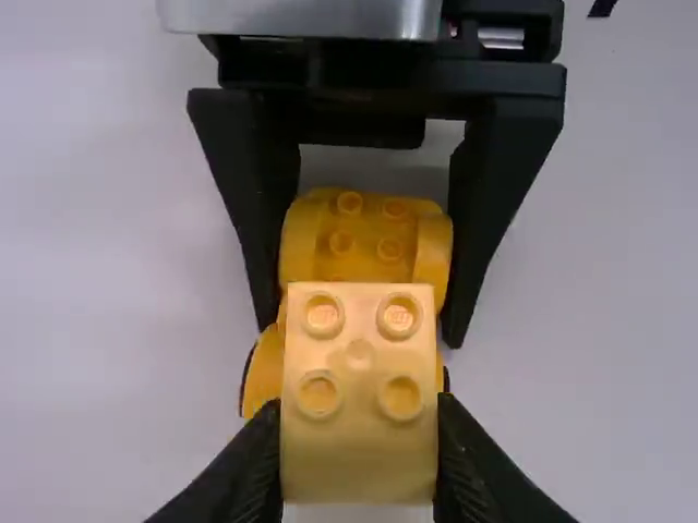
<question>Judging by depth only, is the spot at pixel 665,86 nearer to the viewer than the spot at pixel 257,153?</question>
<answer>No.</answer>
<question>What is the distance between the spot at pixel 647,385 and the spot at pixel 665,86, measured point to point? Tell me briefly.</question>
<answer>Somewhere around 0.156 m.</answer>
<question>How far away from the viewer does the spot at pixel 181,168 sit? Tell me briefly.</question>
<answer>Maybe 0.190 m.</answer>
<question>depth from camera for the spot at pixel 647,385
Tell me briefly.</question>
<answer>0.150 m.</answer>
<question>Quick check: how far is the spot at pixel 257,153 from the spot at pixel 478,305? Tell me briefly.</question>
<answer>That's roughly 0.098 m.</answer>
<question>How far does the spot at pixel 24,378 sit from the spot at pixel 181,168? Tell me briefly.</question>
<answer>Close to 0.101 m.</answer>
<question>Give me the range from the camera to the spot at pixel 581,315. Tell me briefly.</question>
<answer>Looks like 0.161 m.</answer>
